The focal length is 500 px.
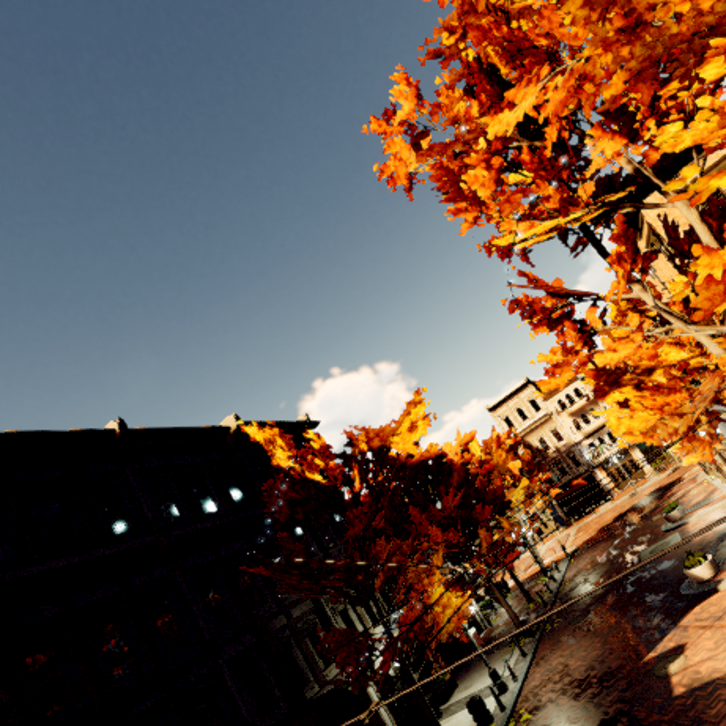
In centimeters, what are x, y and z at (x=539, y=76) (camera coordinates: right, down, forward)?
(176, -278, 514)

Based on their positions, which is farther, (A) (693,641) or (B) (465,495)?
(B) (465,495)

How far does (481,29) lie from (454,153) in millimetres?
10615

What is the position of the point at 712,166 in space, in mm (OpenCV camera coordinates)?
(14633, -8110, 20662)

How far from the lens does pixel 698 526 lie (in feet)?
68.6

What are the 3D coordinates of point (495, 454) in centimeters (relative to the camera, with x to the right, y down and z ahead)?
(859, 599, 3128)

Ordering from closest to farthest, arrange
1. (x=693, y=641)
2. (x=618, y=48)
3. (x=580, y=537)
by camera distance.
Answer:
1. (x=618, y=48)
2. (x=693, y=641)
3. (x=580, y=537)

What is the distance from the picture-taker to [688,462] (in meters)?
19.3

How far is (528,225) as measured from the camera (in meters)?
13.2

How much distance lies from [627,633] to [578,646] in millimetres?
2257

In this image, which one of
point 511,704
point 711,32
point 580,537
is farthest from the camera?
point 580,537

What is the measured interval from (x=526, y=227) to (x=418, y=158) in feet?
11.2

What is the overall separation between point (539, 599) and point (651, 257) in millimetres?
21462

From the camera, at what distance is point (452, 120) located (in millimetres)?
13279

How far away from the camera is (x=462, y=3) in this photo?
35.6 feet

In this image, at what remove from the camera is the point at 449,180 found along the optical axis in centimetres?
1304

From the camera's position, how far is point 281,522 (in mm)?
15897

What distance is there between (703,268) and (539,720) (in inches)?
595

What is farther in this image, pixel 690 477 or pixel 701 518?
pixel 690 477

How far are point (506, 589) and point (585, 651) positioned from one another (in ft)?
57.6

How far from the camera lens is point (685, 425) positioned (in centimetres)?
1027

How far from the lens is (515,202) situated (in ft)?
38.1

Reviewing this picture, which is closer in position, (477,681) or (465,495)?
(477,681)
